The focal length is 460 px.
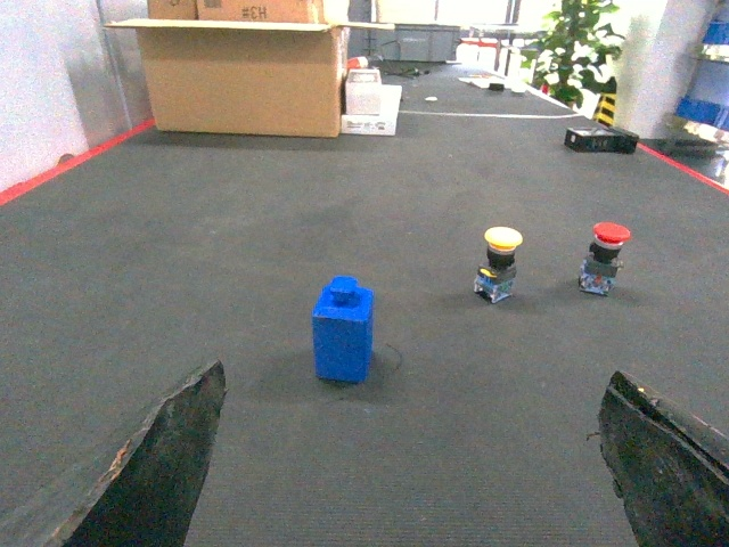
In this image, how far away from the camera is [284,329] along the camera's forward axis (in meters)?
0.475

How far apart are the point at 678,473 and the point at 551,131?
136.5cm

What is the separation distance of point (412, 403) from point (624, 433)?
0.309 meters

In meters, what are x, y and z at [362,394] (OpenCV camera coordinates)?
(-0.012, 0.095, 0.397)

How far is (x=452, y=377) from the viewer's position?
41.8cm

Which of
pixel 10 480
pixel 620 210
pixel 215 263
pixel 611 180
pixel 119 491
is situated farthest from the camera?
pixel 611 180

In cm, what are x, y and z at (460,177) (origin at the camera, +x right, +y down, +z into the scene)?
(16.9, -21.6, 92.5)

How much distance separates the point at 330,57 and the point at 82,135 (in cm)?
57.6

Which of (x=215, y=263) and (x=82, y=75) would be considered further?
(x=82, y=75)

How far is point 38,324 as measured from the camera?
475 millimetres

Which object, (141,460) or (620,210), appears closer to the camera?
(141,460)

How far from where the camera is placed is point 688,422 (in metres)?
0.079

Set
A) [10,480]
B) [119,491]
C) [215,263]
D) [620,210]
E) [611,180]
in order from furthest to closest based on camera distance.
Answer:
[611,180]
[620,210]
[215,263]
[10,480]
[119,491]

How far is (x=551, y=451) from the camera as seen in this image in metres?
0.353

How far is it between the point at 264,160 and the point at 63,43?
18.50 inches

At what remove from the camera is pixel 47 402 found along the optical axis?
0.384m

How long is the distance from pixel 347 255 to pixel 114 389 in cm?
32.0

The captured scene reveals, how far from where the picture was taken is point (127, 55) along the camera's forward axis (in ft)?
3.812

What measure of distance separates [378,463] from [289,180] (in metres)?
0.650

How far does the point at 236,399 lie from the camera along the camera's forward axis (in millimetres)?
390

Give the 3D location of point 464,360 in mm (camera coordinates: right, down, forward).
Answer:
(83, 73, 439)

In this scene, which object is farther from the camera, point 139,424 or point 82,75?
point 82,75

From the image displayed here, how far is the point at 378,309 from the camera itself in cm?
50.9
